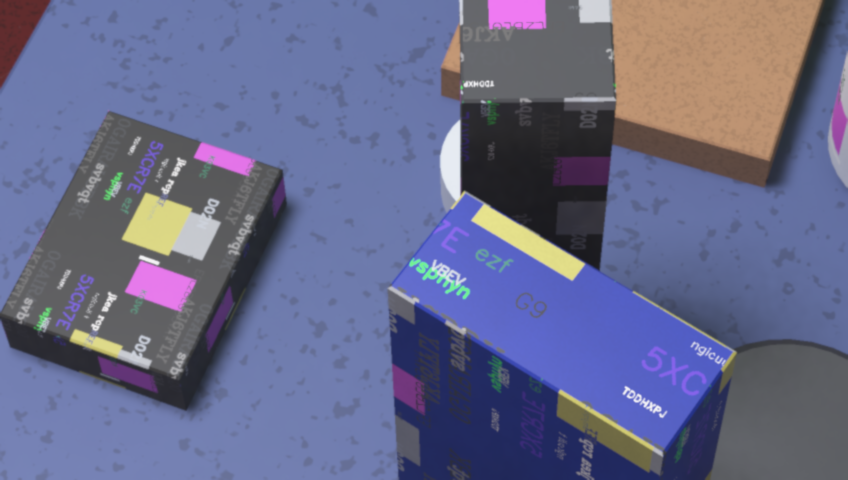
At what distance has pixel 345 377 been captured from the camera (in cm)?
88.4

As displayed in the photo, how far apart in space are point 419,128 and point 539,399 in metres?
0.251

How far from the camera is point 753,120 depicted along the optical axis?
2.981 feet

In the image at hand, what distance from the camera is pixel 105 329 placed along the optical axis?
0.865 metres

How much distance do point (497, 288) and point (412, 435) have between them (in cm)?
9.5

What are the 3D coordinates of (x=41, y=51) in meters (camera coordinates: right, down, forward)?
(-0.144, -0.071, 0.952)

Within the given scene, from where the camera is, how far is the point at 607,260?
2.970 ft

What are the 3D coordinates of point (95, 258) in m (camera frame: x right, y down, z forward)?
(-0.114, 0.006, 0.879)

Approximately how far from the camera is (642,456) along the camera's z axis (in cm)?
68.7

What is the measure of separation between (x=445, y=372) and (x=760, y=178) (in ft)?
0.747

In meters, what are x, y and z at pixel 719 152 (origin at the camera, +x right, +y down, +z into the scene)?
(0.106, -0.031, 0.908)

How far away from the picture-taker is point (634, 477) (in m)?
0.702

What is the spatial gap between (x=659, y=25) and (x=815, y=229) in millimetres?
95

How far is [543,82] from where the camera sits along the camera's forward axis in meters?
0.718

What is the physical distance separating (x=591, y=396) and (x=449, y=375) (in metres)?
0.055

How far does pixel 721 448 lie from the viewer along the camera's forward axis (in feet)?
2.725

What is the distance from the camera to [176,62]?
3.114 ft

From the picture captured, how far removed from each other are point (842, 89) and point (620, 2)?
95 mm
